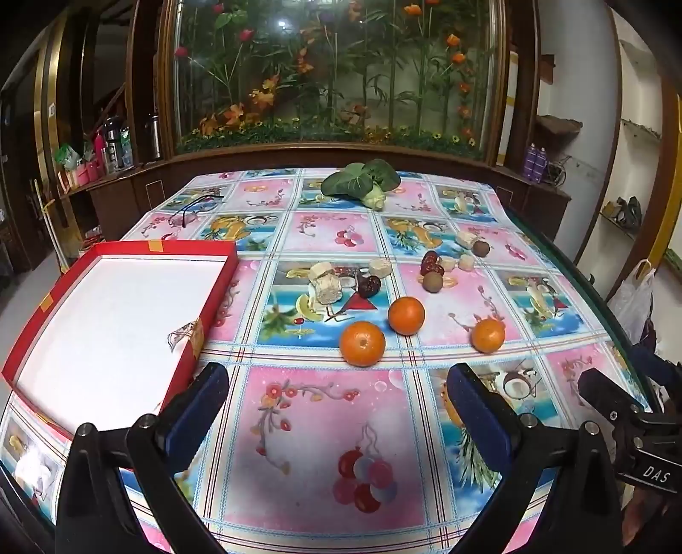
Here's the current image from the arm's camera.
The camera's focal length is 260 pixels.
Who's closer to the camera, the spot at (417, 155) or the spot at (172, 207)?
the spot at (172, 207)
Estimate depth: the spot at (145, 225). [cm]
37.3 cm
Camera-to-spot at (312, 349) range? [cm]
21.2 cm
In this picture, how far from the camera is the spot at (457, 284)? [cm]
28.8 cm
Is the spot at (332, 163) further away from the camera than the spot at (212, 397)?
yep
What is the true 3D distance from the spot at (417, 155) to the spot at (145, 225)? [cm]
118.4 cm
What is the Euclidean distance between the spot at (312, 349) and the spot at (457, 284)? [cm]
18.7 cm
